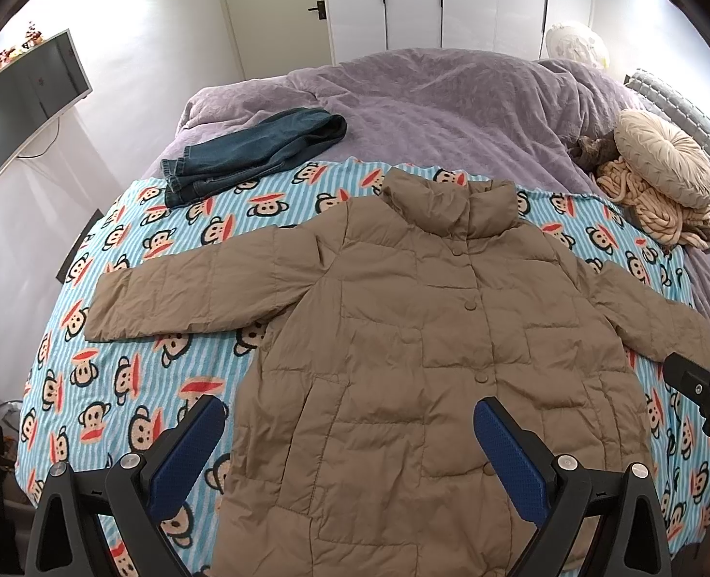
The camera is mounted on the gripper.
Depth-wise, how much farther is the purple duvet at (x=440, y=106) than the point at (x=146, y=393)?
18.0 in

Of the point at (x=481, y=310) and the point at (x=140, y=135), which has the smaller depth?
the point at (x=481, y=310)

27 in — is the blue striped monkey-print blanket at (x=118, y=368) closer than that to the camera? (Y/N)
Y

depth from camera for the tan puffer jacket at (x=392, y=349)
13.0 in

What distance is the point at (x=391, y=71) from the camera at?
32.3 in

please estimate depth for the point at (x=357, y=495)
9.2 in

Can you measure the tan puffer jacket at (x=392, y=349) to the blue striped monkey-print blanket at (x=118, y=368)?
16.3 in

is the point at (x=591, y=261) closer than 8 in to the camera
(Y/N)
N

